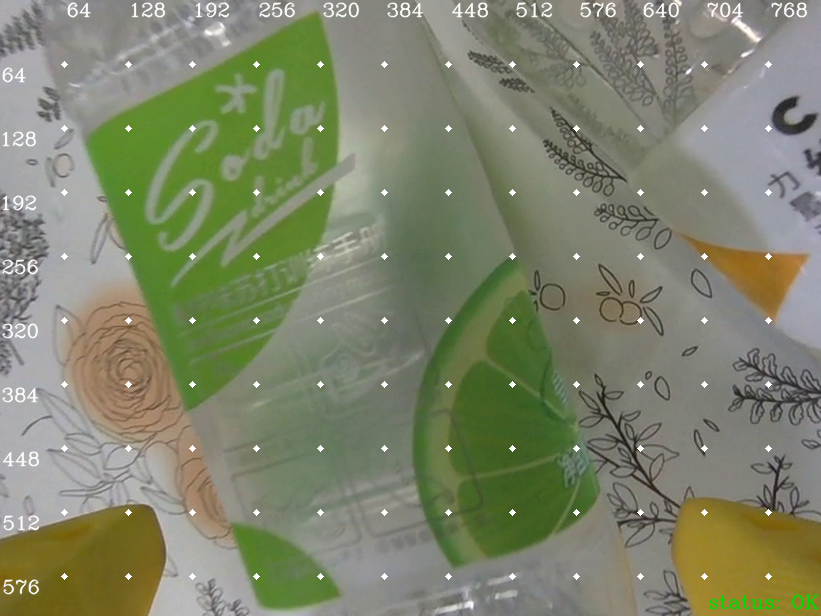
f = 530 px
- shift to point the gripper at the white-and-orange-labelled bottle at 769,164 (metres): right by 0.040; up by 0.063
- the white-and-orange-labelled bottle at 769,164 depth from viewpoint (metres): 0.060
